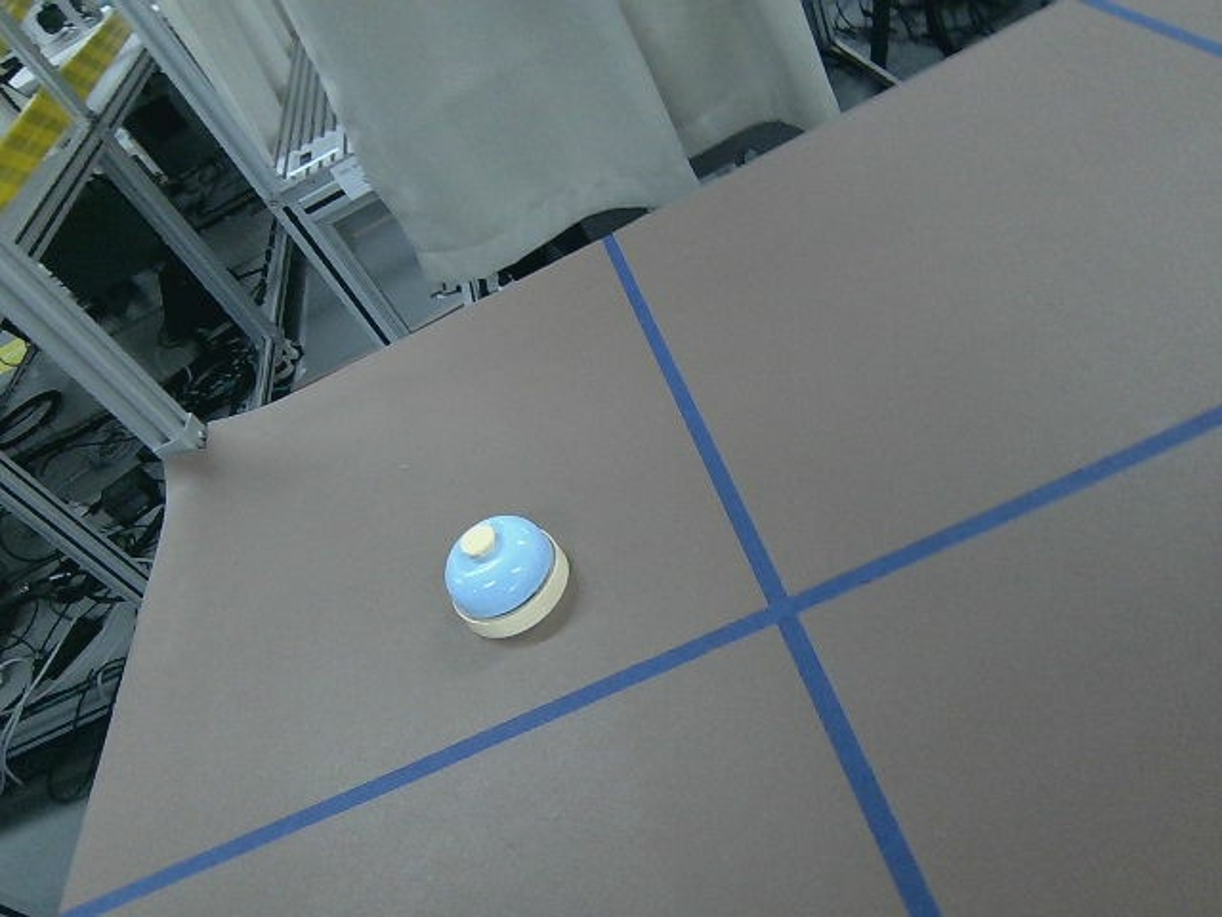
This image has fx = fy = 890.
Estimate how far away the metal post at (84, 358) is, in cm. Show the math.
True span ~ 3.8 cm
Endpoints: (70, 373), (108, 335)
Apparent span = sqrt((108 - 70)**2 + (373 - 335)**2) = 54 px
Distance = focal length * true span / apparent span = 890 * 3.8 / 54 = 62.6 cm
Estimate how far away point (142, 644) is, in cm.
59.7
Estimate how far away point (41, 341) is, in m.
0.632
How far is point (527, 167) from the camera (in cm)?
123.1
